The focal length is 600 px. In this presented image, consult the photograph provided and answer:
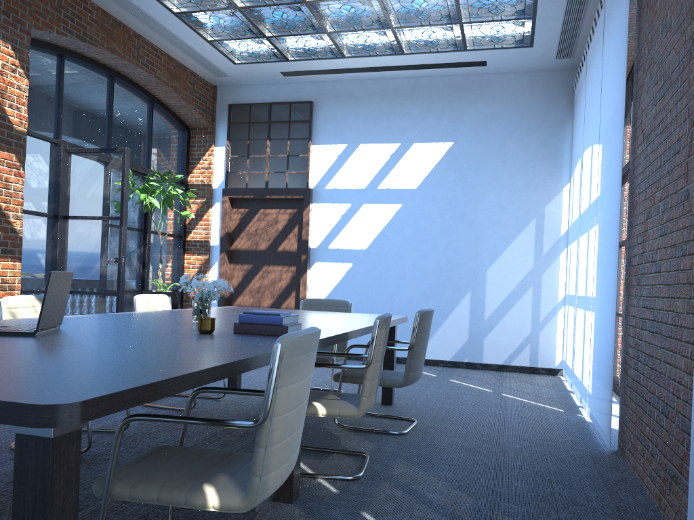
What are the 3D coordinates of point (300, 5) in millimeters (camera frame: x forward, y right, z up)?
(6357, -491, 2955)

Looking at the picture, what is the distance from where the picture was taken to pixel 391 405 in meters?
5.44

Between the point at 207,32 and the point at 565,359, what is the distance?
232 inches

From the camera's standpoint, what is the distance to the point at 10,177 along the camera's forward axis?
546 centimetres

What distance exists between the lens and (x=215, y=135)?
9.15 m

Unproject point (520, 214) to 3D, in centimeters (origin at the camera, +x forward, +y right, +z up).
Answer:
(797, 231, 92)

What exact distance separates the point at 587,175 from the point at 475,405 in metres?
2.56

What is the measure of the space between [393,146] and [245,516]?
21.4 feet

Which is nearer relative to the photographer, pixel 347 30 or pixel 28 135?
pixel 28 135

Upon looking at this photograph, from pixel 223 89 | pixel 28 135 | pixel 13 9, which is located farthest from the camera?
pixel 223 89

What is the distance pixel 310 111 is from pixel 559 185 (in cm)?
361

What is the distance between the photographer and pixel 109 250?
6.58 metres

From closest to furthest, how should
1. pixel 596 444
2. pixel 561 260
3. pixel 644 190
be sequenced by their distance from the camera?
pixel 644 190 → pixel 596 444 → pixel 561 260

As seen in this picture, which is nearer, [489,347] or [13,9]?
[13,9]

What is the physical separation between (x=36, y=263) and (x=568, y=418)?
18.3 ft

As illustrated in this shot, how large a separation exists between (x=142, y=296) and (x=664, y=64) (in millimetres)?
4131

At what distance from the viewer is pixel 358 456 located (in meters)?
3.81

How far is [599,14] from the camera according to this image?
226 inches

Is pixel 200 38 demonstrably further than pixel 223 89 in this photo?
No

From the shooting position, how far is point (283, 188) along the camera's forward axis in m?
8.76

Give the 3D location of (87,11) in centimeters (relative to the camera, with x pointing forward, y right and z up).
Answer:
(639, -276, 290)

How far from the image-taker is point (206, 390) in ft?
8.10

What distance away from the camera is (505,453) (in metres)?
4.00
